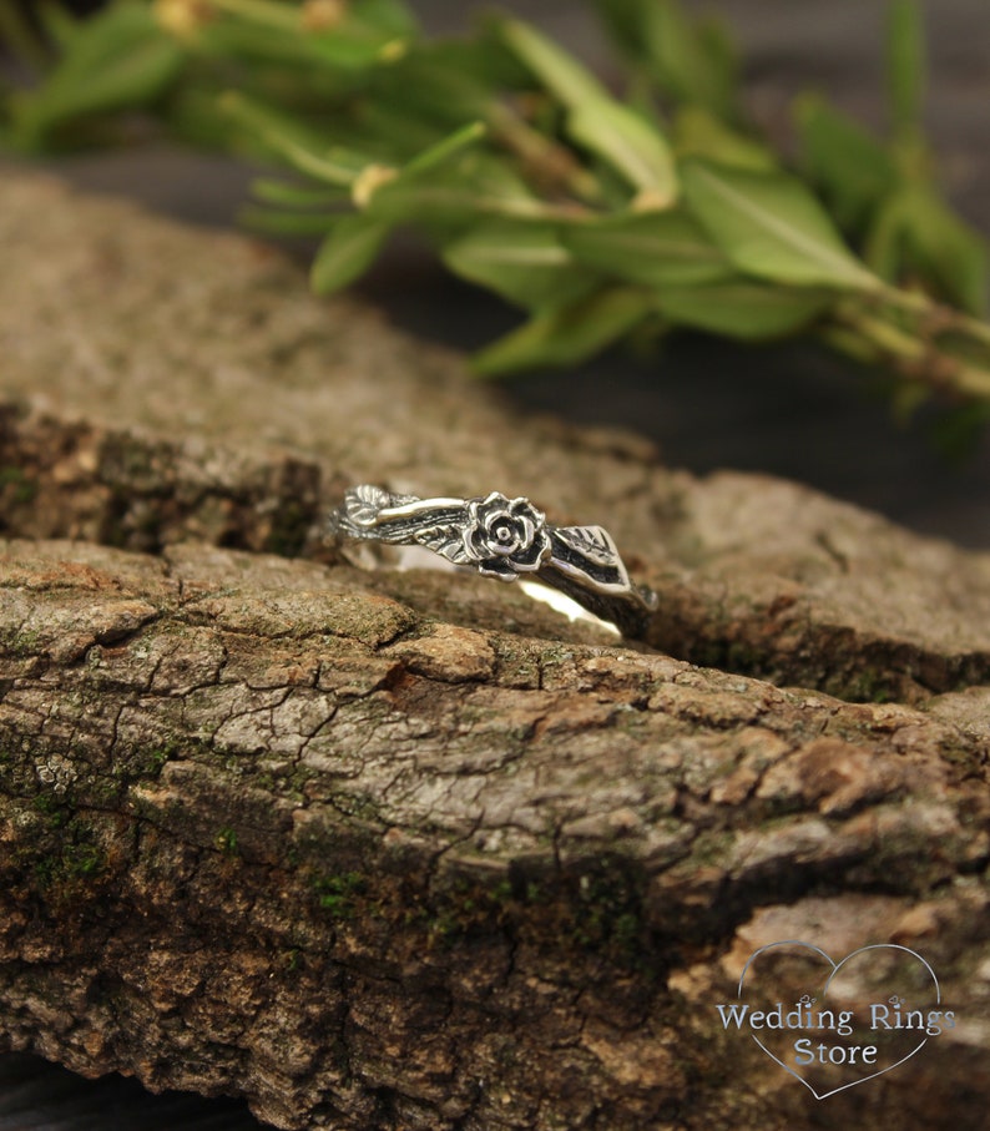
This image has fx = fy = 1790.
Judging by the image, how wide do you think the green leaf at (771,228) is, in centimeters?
0.8 centimeters
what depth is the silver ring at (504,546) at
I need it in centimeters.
10.7 centimeters
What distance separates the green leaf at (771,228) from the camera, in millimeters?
128 millimeters
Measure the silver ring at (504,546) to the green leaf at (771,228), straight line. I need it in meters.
0.036 meters
